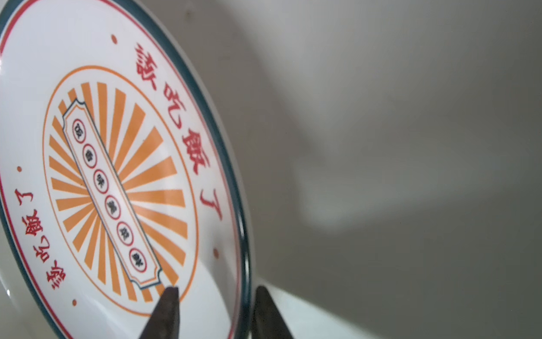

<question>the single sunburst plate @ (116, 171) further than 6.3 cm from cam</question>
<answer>Yep</answer>
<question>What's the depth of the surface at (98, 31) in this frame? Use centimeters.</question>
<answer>About 9.1 cm</answer>
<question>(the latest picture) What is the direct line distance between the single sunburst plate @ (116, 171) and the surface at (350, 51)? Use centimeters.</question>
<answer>About 10.2 cm</answer>
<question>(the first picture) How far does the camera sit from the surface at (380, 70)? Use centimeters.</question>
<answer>About 7.3 cm</answer>
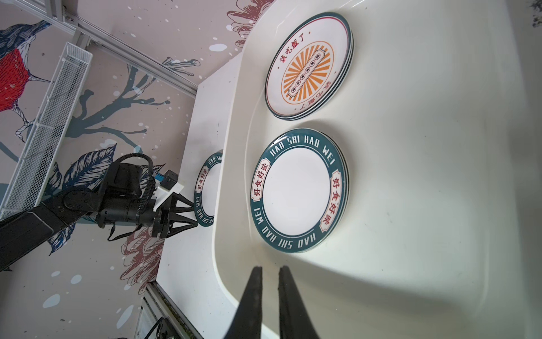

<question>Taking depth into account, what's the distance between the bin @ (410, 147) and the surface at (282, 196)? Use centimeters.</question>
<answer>About 19.0 cm</answer>
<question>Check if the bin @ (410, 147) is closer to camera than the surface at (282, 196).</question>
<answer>Yep</answer>
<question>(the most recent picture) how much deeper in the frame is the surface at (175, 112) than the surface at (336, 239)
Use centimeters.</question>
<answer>About 52.8 cm</answer>
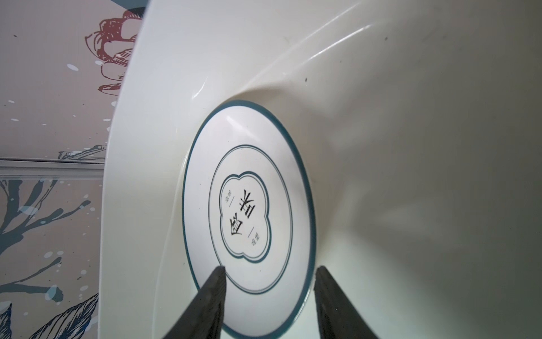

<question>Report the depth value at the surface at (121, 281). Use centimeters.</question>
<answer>About 18.0 cm</answer>
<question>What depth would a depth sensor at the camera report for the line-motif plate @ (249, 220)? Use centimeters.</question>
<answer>About 16.1 cm</answer>
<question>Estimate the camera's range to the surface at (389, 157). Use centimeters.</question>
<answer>About 9.5 cm</answer>
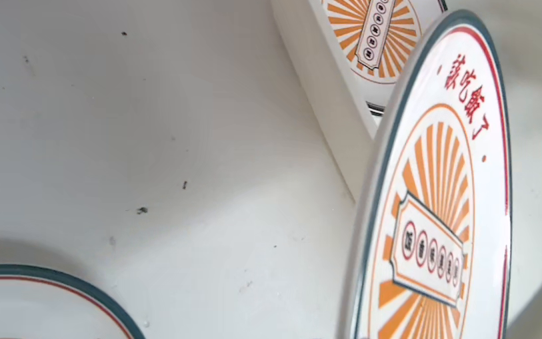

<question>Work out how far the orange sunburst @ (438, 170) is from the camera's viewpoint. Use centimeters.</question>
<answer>About 16.2 cm</answer>
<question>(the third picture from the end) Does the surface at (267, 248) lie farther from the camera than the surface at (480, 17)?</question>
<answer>Yep</answer>
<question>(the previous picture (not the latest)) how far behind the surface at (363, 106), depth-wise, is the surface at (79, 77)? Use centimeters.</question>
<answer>About 17.1 cm</answer>
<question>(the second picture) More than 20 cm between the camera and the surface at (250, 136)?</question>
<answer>Yep</answer>
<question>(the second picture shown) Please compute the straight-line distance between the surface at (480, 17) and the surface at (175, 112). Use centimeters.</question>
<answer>About 84.8 cm</answer>
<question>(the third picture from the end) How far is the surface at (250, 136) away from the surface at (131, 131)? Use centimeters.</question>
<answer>About 55.0 cm</answer>
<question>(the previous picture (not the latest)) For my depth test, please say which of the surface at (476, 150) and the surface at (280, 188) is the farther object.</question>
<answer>The surface at (280, 188)</answer>
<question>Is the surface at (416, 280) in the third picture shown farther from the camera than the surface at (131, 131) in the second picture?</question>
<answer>Nope</answer>
